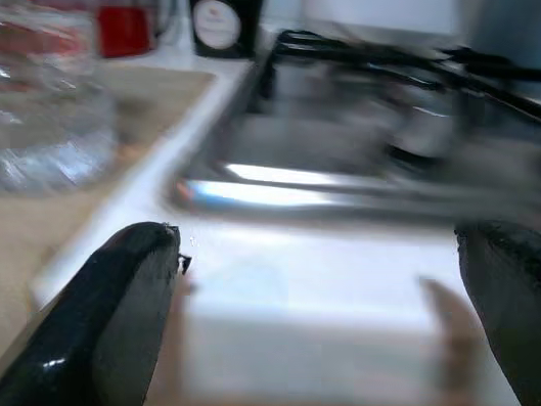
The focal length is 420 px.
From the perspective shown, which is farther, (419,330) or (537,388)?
(419,330)

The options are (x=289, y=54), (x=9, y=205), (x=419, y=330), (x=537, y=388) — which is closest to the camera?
(x=537, y=388)

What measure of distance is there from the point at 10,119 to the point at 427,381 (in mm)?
166

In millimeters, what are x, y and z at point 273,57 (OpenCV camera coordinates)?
(3, -137, 385)

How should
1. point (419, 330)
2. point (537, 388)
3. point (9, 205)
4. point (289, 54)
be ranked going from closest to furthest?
point (537, 388)
point (419, 330)
point (9, 205)
point (289, 54)

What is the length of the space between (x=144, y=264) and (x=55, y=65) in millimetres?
117

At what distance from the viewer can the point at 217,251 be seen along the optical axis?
131 mm

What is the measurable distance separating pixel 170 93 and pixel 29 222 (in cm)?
18.7

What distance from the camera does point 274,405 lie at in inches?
5.11

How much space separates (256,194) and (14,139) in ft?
0.304

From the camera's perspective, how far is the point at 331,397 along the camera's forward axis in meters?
0.124

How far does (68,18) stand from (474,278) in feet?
0.547

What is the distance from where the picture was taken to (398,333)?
0.111 meters

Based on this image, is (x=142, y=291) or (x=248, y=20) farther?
(x=248, y=20)

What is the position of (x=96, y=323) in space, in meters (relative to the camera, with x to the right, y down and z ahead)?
(-0.025, 0.018, 0.062)

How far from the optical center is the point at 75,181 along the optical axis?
17.1 cm

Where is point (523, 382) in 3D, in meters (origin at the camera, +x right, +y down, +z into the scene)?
(0.048, 0.034, 0.077)

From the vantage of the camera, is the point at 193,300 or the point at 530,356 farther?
the point at 193,300

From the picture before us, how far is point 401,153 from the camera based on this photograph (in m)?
0.179

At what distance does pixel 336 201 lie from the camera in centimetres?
14.8

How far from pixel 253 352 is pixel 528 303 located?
0.234 ft

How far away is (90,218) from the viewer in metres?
0.151

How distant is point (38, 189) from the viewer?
0.165 metres
